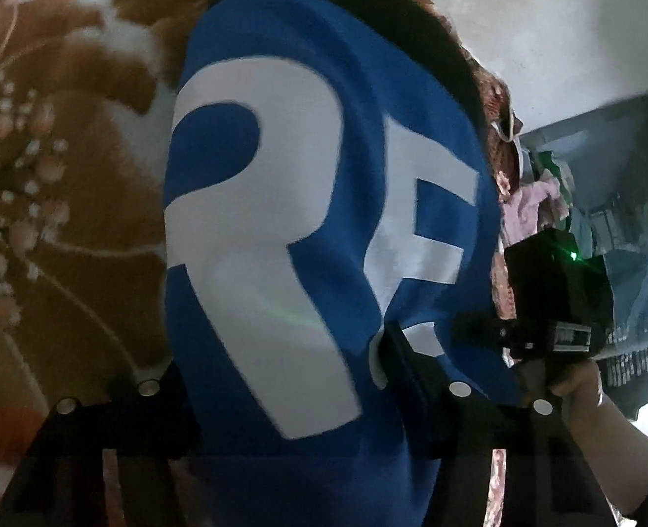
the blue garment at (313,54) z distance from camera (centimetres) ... 9.0
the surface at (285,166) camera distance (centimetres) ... 8.4
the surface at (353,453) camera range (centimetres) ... 7.3
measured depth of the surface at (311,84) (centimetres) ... 8.8
